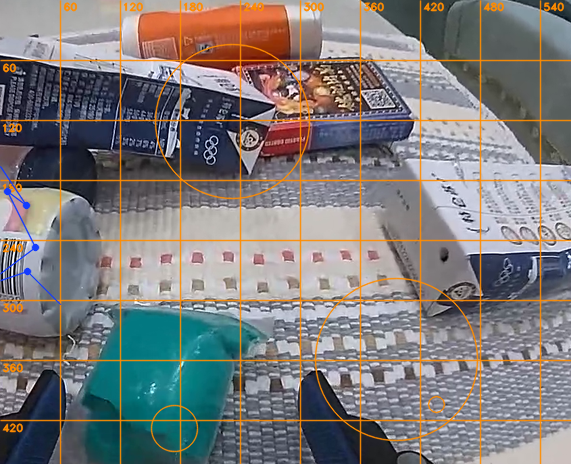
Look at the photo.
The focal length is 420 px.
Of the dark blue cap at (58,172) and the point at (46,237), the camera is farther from the dark blue cap at (58,172).
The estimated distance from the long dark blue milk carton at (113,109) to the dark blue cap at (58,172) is 0.03 m.
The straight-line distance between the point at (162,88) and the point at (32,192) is 0.07 m.
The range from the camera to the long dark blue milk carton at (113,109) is 0.15 m.
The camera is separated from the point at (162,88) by 0.16 m.
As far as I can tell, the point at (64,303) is 0.12 m from the camera.
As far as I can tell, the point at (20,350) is 0.13 m from the camera.
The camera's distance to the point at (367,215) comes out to 0.20 m.
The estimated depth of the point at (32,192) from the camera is 0.12 m.
